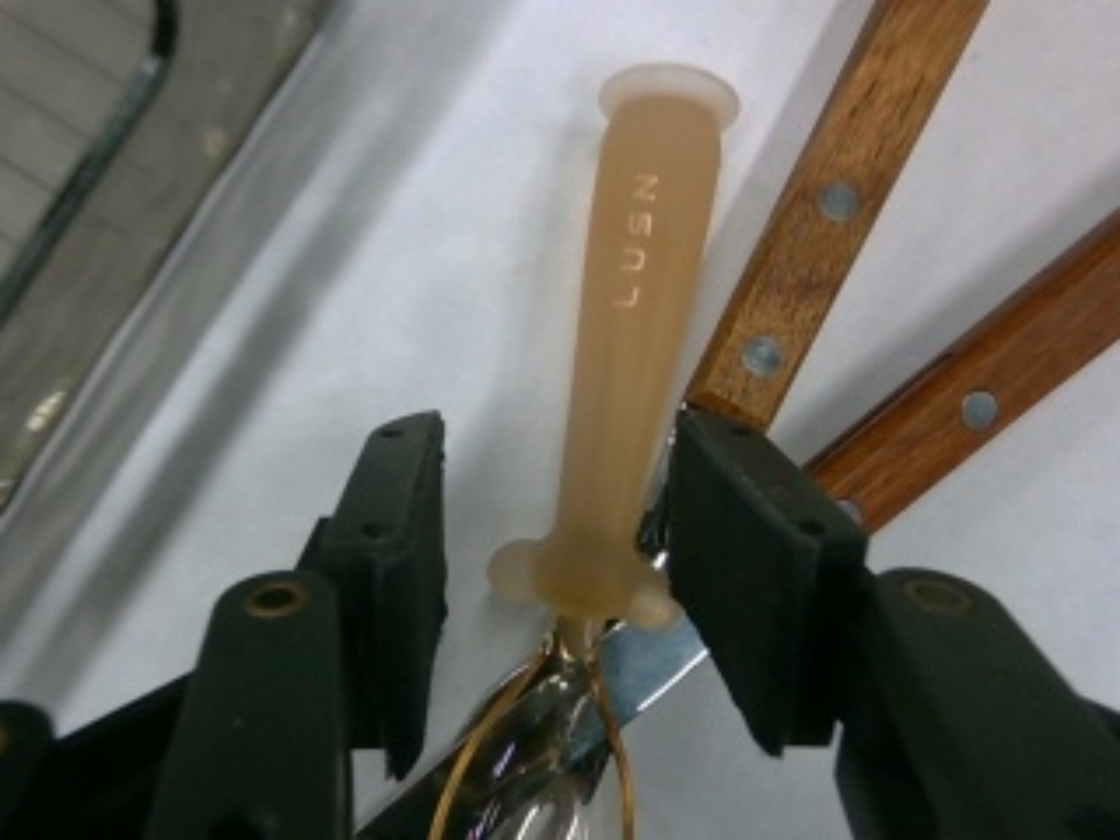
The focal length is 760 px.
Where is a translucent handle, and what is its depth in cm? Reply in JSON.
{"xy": [575, 568], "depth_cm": 10.6}
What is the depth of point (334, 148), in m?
0.125
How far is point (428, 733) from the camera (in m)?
0.120
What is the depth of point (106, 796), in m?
0.062
